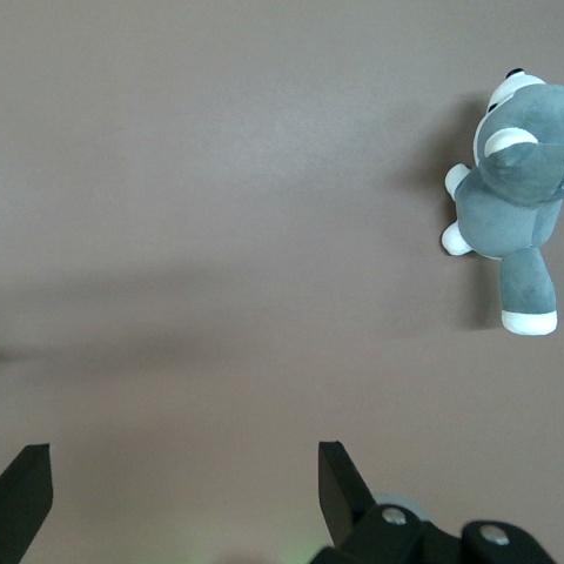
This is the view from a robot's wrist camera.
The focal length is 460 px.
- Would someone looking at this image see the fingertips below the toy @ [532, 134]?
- yes
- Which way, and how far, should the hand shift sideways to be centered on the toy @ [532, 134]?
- right by 30.3 cm
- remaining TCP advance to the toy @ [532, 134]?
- about 26.5 cm
